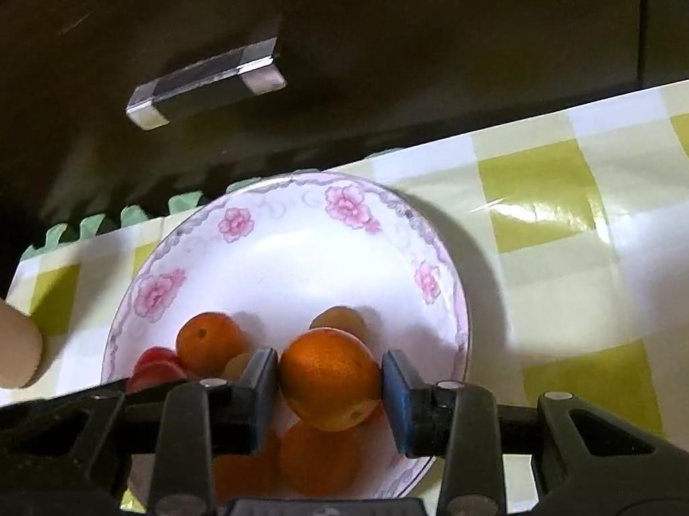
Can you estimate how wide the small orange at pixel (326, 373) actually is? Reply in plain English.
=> To grasp the small orange at pixel (326, 373), the gripper must open about 28 mm.
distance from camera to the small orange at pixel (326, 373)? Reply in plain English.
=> The small orange at pixel (326, 373) has a depth from the camera of 136 mm.
